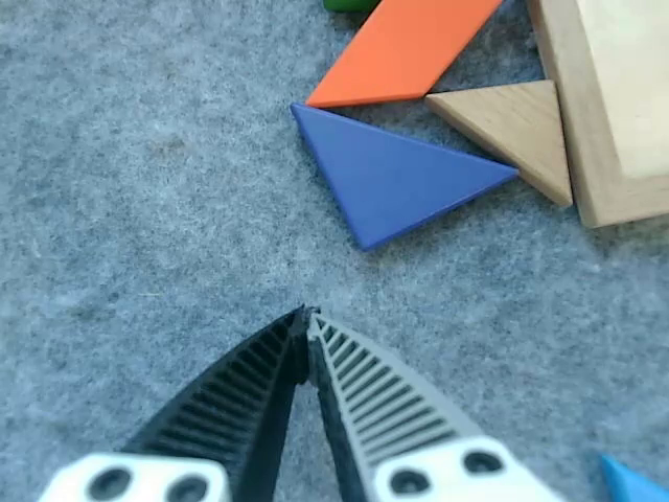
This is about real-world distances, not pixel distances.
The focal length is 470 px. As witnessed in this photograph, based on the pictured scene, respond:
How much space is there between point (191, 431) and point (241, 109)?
95 millimetres

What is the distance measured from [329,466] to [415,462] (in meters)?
0.066

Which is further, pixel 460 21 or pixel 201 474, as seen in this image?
pixel 460 21

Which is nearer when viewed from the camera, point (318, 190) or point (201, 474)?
point (201, 474)

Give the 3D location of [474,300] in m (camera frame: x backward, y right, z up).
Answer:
(-0.130, 0.038, -0.013)

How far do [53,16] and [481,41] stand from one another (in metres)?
0.135

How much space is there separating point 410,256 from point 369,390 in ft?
0.165

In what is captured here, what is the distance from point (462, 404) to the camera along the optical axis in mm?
128

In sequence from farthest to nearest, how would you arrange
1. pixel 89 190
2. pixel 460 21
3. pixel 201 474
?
pixel 89 190, pixel 460 21, pixel 201 474

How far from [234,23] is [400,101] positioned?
2.23 inches

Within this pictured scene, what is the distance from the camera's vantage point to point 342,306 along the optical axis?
0.440 feet

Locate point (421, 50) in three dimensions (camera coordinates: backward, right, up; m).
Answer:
(-0.127, 0.023, 0.054)

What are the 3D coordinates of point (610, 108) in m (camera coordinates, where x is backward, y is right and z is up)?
(-0.127, 0.074, 0.039)

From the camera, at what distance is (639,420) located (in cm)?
12.3

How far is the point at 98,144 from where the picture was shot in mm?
147

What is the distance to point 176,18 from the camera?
0.147 m

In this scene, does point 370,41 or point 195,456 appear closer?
point 195,456

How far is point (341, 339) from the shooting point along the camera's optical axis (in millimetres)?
113

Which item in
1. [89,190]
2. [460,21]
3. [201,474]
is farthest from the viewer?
[89,190]

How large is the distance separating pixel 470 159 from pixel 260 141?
2.39 inches

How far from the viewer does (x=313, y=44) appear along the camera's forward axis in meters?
0.141

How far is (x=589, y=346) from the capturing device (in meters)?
0.126

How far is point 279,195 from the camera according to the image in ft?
0.456
